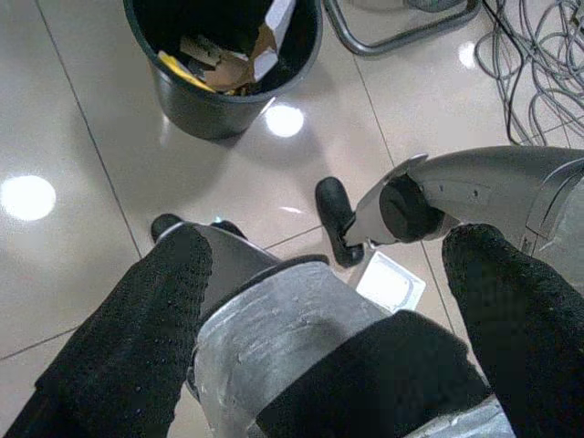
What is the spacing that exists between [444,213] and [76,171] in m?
0.56

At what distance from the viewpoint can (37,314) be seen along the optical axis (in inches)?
22.58

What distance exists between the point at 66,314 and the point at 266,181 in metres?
0.40

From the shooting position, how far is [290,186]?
28.34 inches

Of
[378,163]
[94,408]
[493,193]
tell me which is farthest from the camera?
[378,163]

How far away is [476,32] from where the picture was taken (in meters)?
0.90

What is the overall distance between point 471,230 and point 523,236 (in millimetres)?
204

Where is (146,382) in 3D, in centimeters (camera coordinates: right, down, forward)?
(-2.7, 3.0, 6.7)

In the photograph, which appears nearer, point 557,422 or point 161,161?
point 557,422

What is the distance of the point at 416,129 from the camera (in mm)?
822

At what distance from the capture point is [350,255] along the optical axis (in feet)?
2.33

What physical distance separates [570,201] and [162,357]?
25.6 cm

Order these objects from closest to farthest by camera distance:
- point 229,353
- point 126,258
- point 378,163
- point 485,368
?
point 485,368
point 229,353
point 126,258
point 378,163

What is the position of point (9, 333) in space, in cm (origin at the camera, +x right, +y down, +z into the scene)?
(-43.6, 17.3, 56.1)

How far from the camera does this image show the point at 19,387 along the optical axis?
22.13 inches

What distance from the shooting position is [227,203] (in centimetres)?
67.8

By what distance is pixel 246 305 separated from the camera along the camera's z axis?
166 mm

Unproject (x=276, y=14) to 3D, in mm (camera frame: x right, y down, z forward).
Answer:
(-23, -259, 464)

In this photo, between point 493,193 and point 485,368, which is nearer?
point 485,368

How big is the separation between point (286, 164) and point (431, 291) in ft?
1.36

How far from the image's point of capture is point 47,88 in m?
0.59

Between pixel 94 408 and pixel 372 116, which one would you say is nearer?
pixel 94 408

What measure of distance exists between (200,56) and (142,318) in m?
0.64
